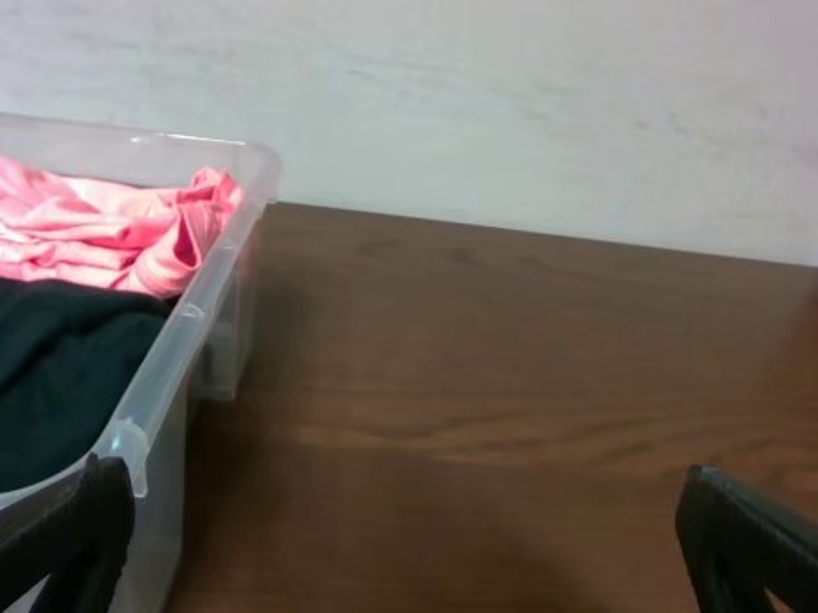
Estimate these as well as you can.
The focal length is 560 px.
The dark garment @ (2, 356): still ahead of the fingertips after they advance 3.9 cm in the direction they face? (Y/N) Y
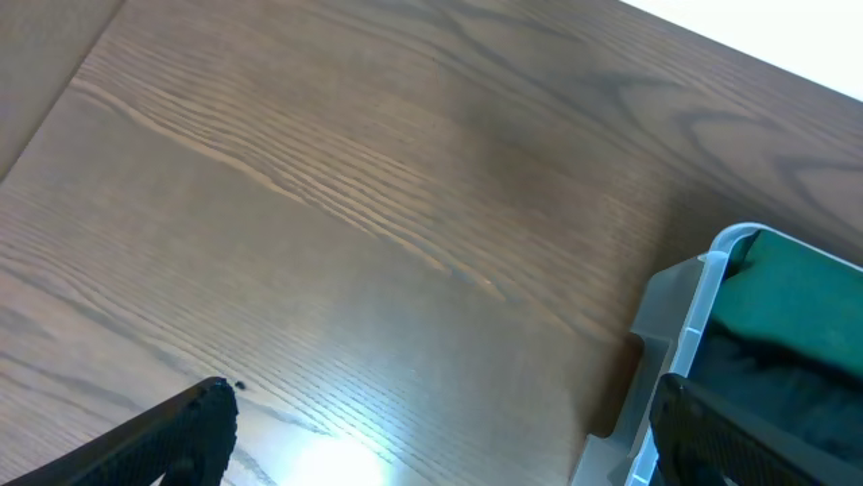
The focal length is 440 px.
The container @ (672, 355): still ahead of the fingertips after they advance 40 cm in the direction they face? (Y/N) N
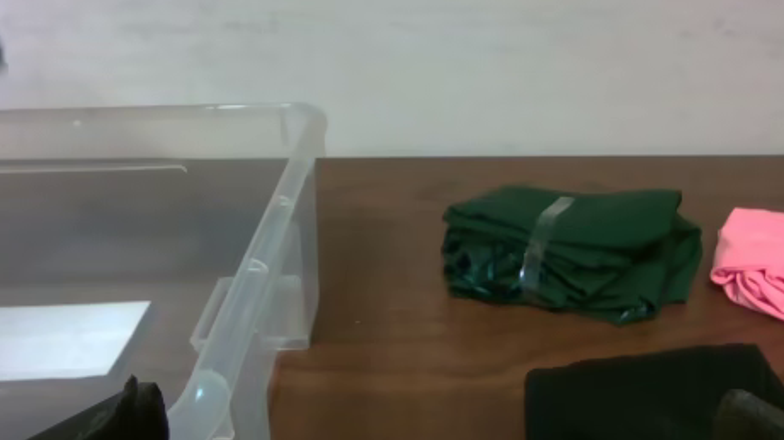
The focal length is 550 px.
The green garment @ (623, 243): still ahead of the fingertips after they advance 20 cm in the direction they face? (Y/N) Y
